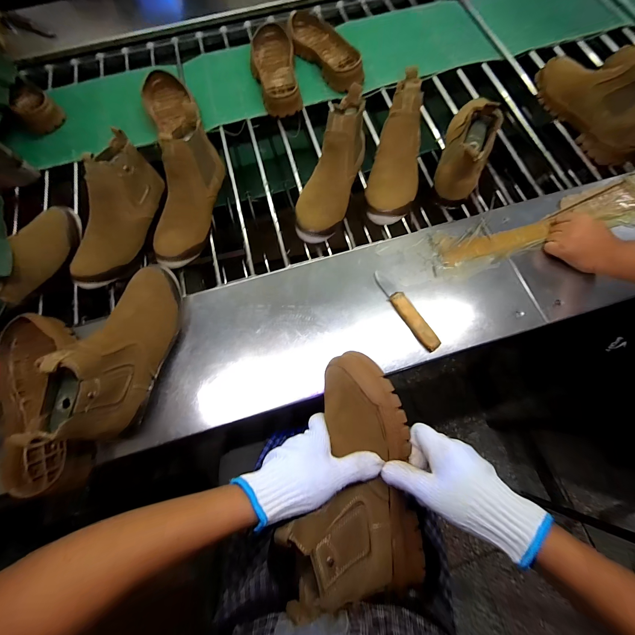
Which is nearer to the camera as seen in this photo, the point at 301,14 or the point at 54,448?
the point at 54,448

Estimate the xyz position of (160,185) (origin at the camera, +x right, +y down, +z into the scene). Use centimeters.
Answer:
(-33.6, -28.2, 60.1)

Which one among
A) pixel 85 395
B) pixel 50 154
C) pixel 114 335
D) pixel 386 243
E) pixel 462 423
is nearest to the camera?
pixel 85 395

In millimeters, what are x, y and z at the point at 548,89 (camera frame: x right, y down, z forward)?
(527, -520, 644)

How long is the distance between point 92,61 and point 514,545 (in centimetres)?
132.0

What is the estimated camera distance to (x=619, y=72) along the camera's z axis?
53.7 centimetres

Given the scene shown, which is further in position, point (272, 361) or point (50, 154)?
point (50, 154)

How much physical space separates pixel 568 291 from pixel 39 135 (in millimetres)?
1201

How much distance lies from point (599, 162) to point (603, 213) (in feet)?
0.549

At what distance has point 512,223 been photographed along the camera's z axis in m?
0.548

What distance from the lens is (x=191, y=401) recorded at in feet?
1.464

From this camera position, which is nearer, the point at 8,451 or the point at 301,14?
the point at 8,451

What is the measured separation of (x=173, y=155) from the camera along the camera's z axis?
49.0 cm

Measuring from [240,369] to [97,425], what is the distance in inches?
7.68

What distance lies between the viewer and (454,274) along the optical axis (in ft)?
1.680

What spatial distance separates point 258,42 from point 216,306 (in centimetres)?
75.0

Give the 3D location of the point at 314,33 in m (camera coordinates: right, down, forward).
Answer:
(-0.008, -0.766, 0.762)

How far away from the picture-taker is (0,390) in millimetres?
438

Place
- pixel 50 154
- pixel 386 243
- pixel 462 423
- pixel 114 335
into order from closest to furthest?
pixel 114 335
pixel 386 243
pixel 50 154
pixel 462 423

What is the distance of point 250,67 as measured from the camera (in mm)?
731

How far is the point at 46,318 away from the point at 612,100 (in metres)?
1.131

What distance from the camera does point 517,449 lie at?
1079mm

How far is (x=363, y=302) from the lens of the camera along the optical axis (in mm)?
498
